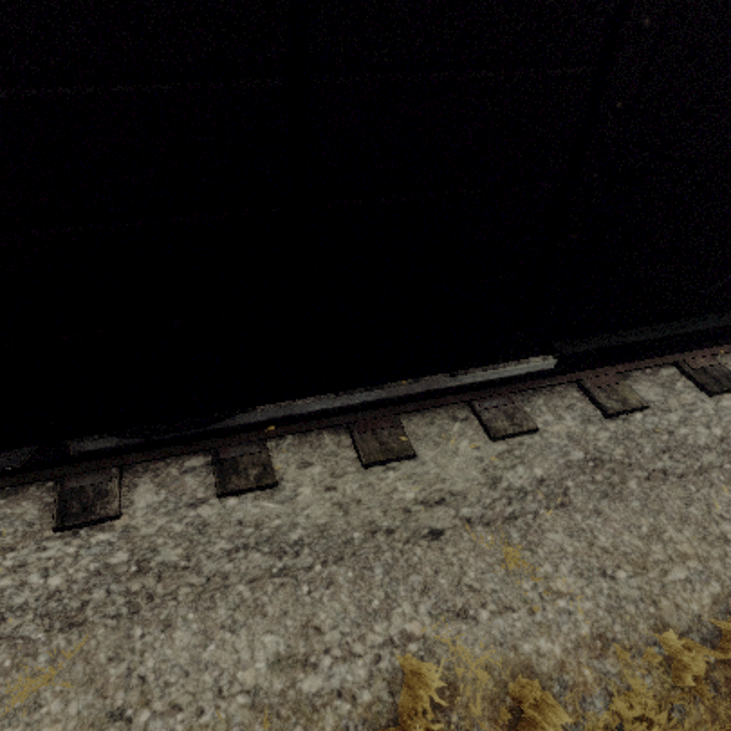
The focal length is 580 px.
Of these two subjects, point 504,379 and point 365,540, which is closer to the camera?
point 365,540

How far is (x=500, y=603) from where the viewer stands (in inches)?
149

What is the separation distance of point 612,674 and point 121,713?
2.78 metres

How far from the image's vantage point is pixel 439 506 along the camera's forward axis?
417 cm

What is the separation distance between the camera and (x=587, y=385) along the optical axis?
505cm

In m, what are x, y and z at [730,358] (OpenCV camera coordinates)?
(3.36, -0.09, 5.58)

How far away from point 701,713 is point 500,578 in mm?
1297

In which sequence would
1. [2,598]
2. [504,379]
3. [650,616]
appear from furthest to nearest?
[504,379]
[650,616]
[2,598]

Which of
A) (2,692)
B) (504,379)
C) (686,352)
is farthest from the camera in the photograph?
(686,352)

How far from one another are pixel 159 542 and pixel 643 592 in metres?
3.10

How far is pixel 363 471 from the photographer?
4.24 m

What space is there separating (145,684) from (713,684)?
3322 millimetres

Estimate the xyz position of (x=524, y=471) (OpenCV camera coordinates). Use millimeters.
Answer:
(1155, 763, 4413)

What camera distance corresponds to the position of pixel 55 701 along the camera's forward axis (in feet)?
10.3

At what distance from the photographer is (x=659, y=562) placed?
410cm

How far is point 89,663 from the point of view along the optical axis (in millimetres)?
3290

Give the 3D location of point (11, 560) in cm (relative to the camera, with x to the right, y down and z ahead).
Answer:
(-217, 118, 351)

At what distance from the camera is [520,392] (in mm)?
5002

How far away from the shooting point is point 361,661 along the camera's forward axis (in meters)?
3.45

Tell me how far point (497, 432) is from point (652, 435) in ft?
4.20

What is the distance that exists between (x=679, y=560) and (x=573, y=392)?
1.46 m

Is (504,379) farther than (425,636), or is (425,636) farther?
(504,379)

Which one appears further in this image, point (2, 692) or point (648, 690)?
point (648, 690)
